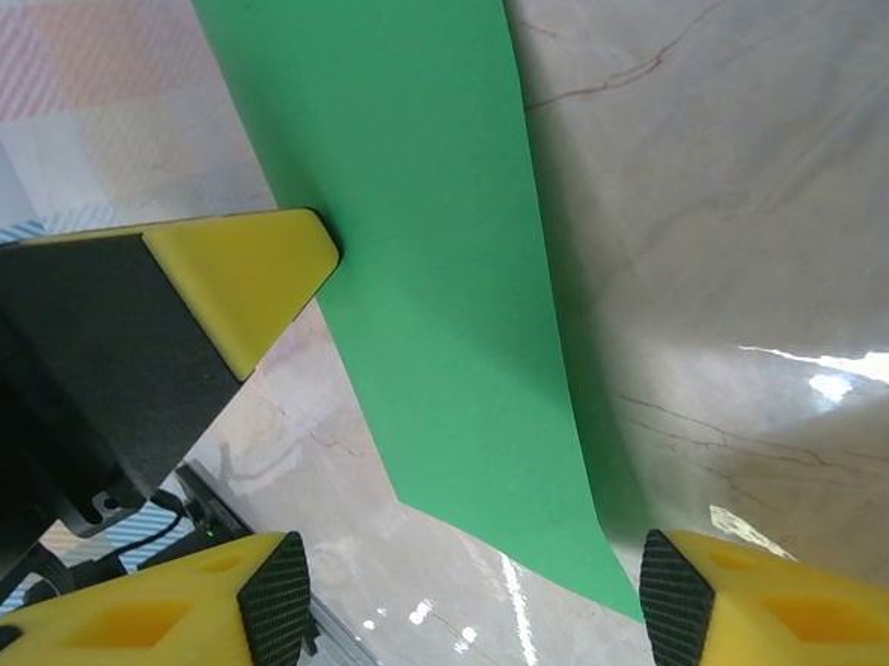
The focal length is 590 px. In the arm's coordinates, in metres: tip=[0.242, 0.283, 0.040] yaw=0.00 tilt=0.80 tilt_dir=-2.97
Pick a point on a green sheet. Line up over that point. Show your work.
Green sheet: pixel (372, 83)
Spot straight below the gripper: (586, 463)
Gap right in the picture: about -0.052 m
Gap up in the picture: about 0.060 m
Picture right, in the arm's axes = (cos(yaw), sin(yaw)) = (cos(0.00), sin(0.00)) = (1.000, 0.000)
Picture up, in the arm's axes = (-sin(yaw), cos(yaw)) = (0.000, 1.000)
Move = gap right * picture right + gap up * picture up = -0.052 * (1.000, 0.000) + 0.060 * (0.000, 1.000) = (-0.052, 0.060) m
New position = tip + move = (0.242, 0.283) + (-0.052, 0.060) = (0.190, 0.343) m
Length of the move = sqrt((-0.052)^2 + 0.060^2) = 0.079 m
Lined up already (within 0.02 m)? 0.079 >= 0.02, so no
